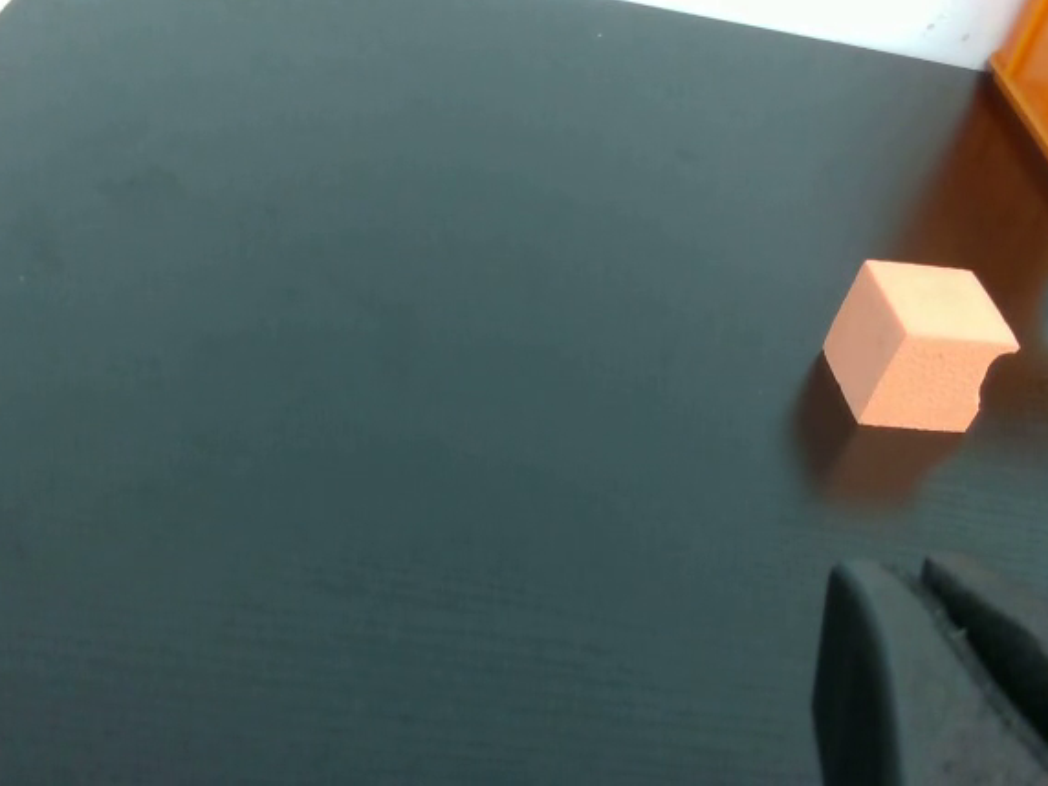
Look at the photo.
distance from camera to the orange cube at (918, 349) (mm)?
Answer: 323 millimetres
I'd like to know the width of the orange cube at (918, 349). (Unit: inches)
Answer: 2.0 inches
